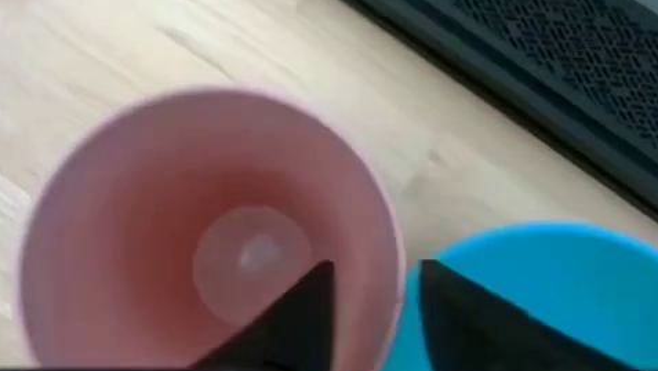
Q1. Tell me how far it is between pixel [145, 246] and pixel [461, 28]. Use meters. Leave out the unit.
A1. 0.158

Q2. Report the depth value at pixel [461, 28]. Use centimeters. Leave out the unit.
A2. 19.8

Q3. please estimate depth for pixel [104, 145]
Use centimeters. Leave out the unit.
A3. 9.1

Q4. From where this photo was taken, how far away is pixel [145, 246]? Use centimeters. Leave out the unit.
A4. 12.5

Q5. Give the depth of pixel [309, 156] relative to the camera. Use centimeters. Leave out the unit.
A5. 11.2

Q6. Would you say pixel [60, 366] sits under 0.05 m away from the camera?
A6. No

